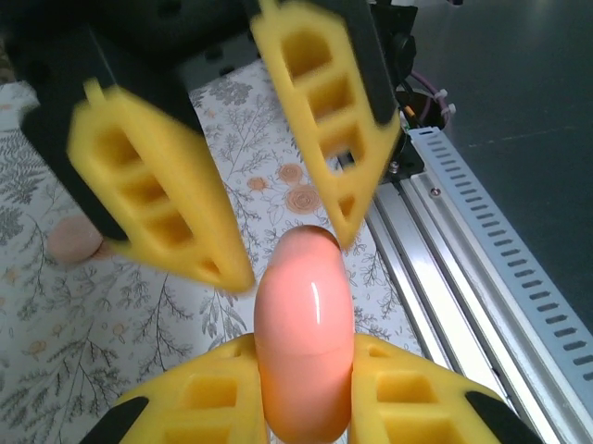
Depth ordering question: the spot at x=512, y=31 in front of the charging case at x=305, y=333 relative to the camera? No.
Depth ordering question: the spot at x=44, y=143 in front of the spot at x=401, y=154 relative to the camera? Yes.
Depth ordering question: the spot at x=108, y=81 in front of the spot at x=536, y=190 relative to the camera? Yes.
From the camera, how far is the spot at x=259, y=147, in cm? Approximately 42.8 cm.
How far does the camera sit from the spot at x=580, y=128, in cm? Approximately 41.9 cm.
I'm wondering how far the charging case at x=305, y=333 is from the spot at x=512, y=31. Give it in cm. Approximately 66.7 cm.
